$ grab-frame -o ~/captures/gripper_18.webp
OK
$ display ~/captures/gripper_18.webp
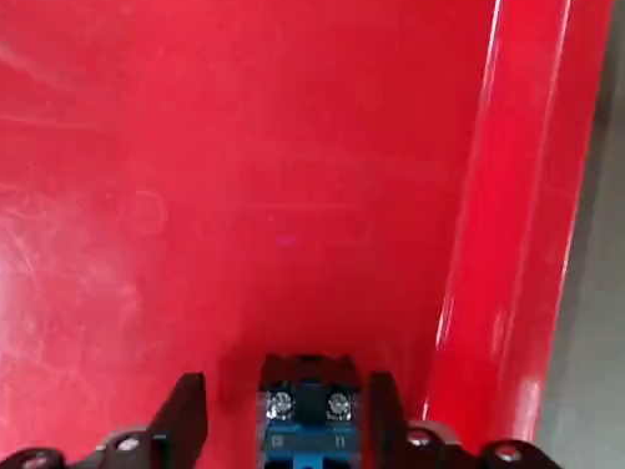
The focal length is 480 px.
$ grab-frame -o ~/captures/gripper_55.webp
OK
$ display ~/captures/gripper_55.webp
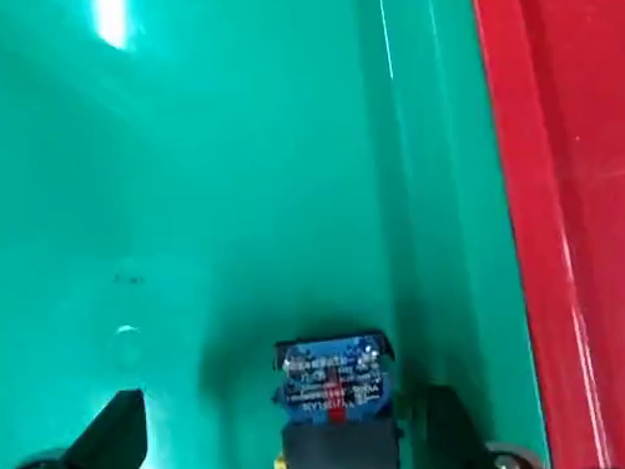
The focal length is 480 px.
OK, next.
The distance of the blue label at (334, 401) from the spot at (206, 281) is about 6.6 centimetres.
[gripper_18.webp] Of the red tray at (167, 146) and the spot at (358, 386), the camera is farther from the red tray at (167, 146).
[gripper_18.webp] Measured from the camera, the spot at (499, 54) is 16.3 centimetres away.
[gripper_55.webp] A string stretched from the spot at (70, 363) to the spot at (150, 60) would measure 12.0 centimetres.
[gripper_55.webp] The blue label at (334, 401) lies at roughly 14.1 centimetres from the camera.
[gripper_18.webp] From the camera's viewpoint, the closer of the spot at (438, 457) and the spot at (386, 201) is the spot at (438, 457).
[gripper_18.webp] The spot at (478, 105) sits 16.7 centimetres from the camera.
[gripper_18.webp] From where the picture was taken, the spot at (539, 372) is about 14.1 centimetres away.
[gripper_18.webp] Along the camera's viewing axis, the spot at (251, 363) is 16.7 centimetres out.
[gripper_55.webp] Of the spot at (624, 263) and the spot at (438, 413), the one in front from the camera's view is the spot at (438, 413).
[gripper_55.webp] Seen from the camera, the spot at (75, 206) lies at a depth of 18.7 centimetres.
